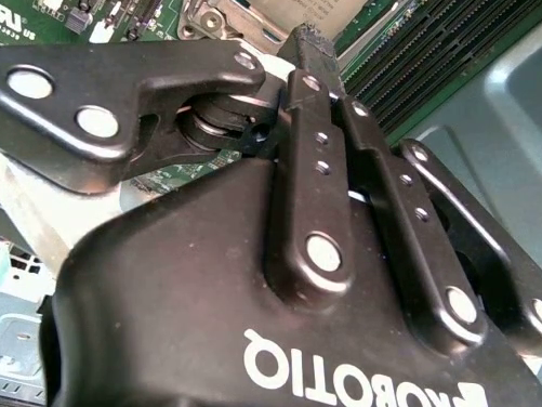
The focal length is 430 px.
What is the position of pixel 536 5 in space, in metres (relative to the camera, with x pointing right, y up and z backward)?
(0.111, 0.083, -0.179)

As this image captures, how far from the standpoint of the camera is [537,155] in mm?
165

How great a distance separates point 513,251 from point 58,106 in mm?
92

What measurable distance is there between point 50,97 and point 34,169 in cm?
1.2

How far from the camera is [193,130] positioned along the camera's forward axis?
103mm

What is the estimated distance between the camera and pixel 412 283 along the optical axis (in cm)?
7.1

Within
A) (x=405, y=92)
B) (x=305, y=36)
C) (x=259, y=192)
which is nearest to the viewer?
(x=259, y=192)

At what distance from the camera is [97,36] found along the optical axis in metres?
0.17

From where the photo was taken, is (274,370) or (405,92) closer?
(274,370)

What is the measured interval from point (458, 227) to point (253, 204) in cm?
5.1

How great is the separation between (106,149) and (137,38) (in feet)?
0.45

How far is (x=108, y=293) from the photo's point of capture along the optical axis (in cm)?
5.3

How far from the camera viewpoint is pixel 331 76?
122mm

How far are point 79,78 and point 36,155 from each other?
0.02m

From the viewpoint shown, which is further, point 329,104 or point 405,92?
point 405,92

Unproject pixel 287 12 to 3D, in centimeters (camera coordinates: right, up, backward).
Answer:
(0.6, 7.6, -17.0)

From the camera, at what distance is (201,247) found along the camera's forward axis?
2.46 inches

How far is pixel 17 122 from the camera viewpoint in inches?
2.44

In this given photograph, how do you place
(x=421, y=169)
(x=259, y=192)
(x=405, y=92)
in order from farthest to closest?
(x=405, y=92)
(x=421, y=169)
(x=259, y=192)

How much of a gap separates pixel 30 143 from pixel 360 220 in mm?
59

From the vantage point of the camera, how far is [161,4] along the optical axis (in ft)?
0.57

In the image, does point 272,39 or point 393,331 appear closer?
point 393,331

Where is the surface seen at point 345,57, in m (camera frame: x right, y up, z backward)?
(0.033, 0.065, -0.192)
